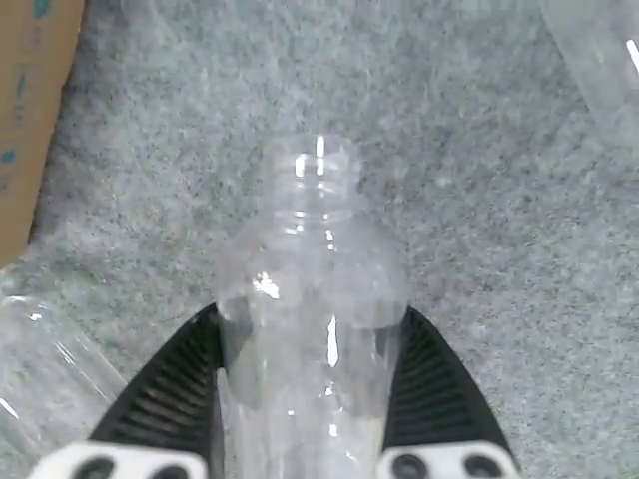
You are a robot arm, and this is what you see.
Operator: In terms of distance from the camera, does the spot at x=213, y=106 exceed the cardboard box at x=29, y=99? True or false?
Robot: true
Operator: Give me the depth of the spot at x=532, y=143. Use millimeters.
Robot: approx. 172 mm
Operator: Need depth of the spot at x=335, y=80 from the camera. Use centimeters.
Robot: approx. 16.1 cm
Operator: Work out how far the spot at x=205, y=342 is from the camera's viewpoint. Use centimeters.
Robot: approx. 11.2 cm
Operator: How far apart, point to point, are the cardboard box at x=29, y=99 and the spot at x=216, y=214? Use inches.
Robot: approx. 2.7 in
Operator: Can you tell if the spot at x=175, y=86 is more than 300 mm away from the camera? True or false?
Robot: false
